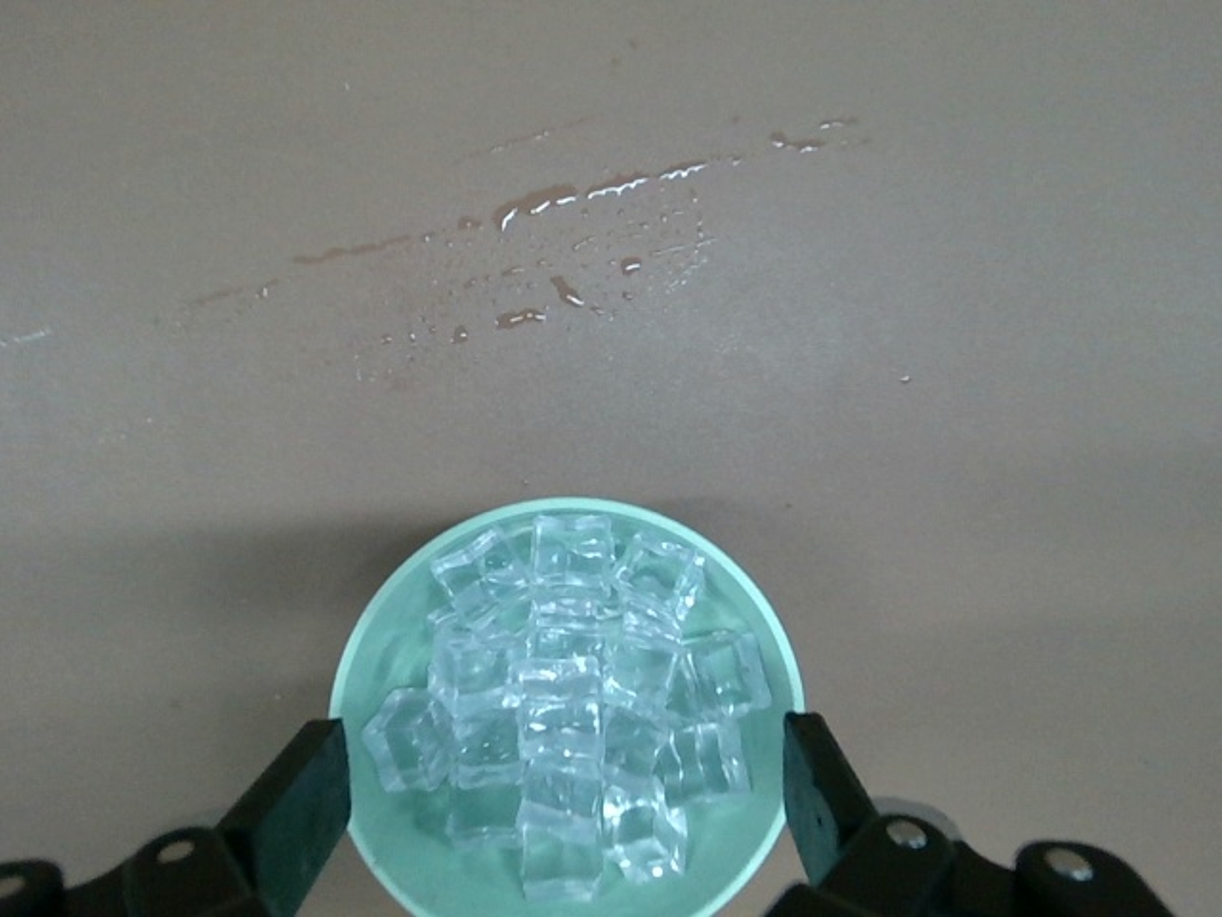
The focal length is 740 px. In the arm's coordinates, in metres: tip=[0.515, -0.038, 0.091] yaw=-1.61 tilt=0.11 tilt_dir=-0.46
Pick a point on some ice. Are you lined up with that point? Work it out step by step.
Ice: pixel (566, 707)
Going straight down, the gripper lands at: (569, 657)
Offset right in the picture: about 0.000 m
Offset up in the picture: about -0.015 m
Picture right, in the arm's axes = (cos(yaw), sin(yaw)) = (cos(-1.61), sin(-1.61)) = (-0.039, -0.999)
Picture up, in the arm's axes = (-sin(yaw), cos(yaw)) = (0.999, -0.039)
Move = offset right * picture right + offset up * picture up = 0.000 * (-0.039, -0.999) + (-0.015) * (0.999, -0.039) = (-0.015, 0.001) m
New position = tip + move = (0.515, -0.038) + (-0.015, 0.001) = (0.500, -0.037) m
Distance to move = sqrt((-0.015)^2 + 0.001^2) = 0.015 m
Lined up (within 0.02 m)? 0.015 < 0.02, so yes
